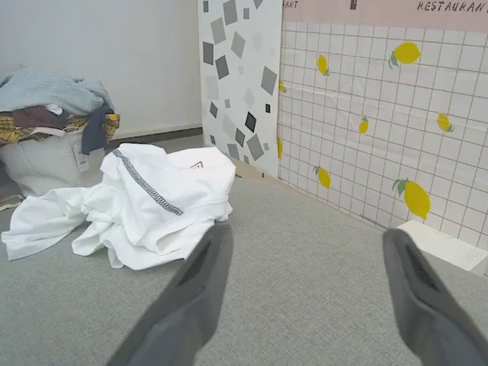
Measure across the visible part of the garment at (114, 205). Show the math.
Real span ≈ 24.7 cm
Opposite edges: (24, 201), (230, 211)
Span in pixels = √((230 - 24)² + (211 - 201)²) = 206 px
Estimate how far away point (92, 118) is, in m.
1.368
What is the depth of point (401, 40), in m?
0.920
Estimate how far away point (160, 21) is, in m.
1.810
